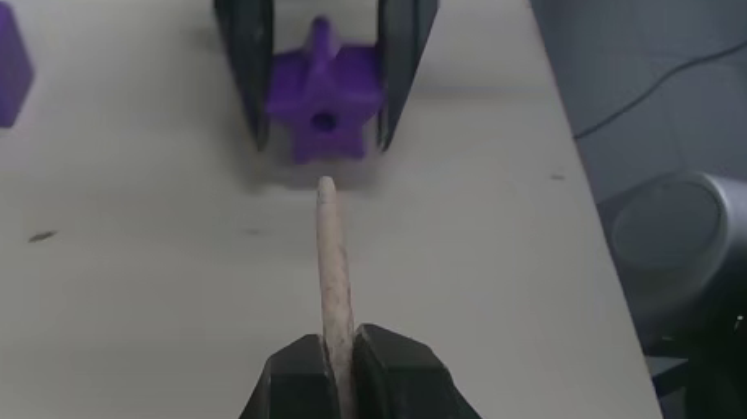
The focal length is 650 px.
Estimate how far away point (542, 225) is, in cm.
19.3
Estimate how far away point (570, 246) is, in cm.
18.8
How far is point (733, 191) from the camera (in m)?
0.34
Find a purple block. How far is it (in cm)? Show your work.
Position in the image: (325, 92)
Endpoints: (324, 17), (324, 158)
Size in the image = 158 - 17 = 141 px
True size ≈ 4.0 cm
Depth = focal length * true size / size in the image = 650 * 4.0 / 141 = 18.4 cm
